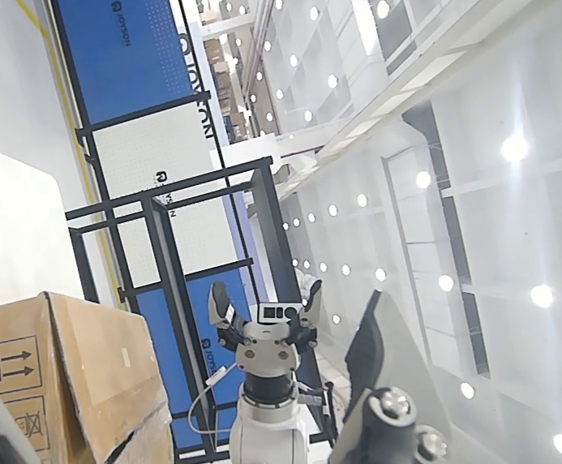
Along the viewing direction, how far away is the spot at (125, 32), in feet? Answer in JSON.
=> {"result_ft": 10.3}
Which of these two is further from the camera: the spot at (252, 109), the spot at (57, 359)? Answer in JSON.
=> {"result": "spot at (252, 109)"}
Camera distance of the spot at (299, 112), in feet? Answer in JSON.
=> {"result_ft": 18.8}
